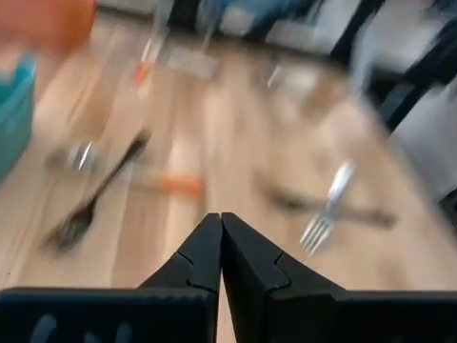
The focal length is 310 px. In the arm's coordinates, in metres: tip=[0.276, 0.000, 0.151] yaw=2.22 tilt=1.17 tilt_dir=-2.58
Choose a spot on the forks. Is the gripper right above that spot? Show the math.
Forks: at (93, 195)
Spot straight below the gripper: below the image
Error right in the image ~ -0.085 m
Error up in the image ~ 0.145 m
Image right, in the arm's axes = (cos(yaw), sin(yaw)) = (cos(2.22), sin(2.22)) = (-0.605, 0.797)
Image up, in the arm's axes = (-sin(yaw), cos(yaw)) = (-0.797, -0.605)
Move = error right * image right + error up * image up = -0.085 * (-0.605, 0.797) + 0.145 * (-0.797, -0.605) = (-0.064, -0.155) m
New position = tip + move = (0.276, 0.000) + (-0.064, -0.155) = (0.212, -0.155) m
Length of the move = sqrt((-0.064)**2 + (-0.155)**2) = 0.168 m
Lined up (within 0.02 m)? 0.168 >= 0.02, so no
